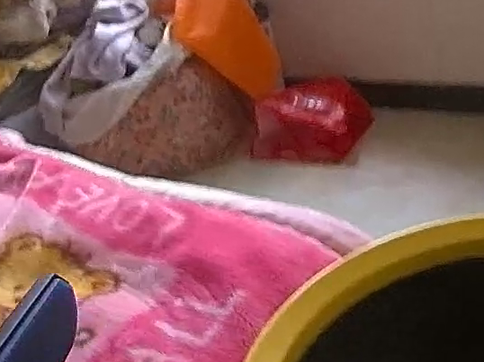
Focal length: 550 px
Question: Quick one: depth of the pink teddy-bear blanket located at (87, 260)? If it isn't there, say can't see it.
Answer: 0.5 m

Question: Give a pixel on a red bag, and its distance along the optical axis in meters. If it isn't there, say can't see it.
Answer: (312, 114), 1.6 m

